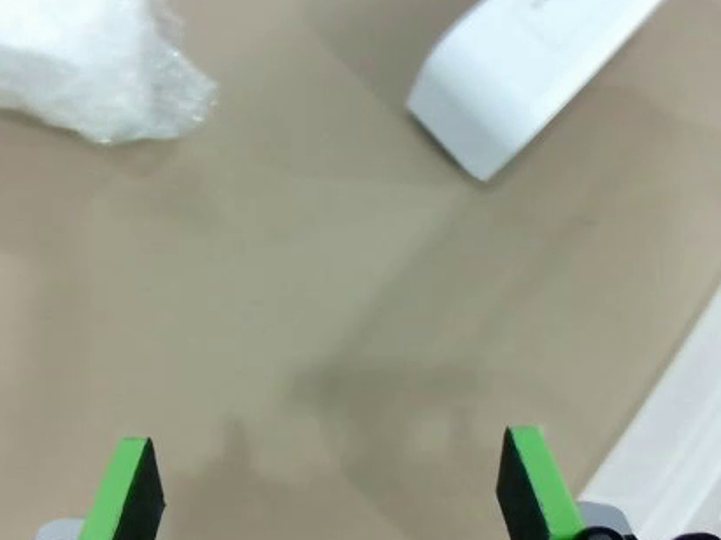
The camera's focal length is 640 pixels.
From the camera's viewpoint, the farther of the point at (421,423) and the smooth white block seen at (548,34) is the point at (421,423).
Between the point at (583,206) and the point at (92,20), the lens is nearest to the point at (92,20).
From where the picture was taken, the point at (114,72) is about 20.4 centimeters away.
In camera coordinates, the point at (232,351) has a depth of 26.6 centimeters.
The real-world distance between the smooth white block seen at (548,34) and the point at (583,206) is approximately 9.9 centimeters.
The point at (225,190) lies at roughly 27.3 centimeters from the camera.
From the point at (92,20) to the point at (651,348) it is 28.3 centimeters.
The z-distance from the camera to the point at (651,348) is 29.3 centimeters.
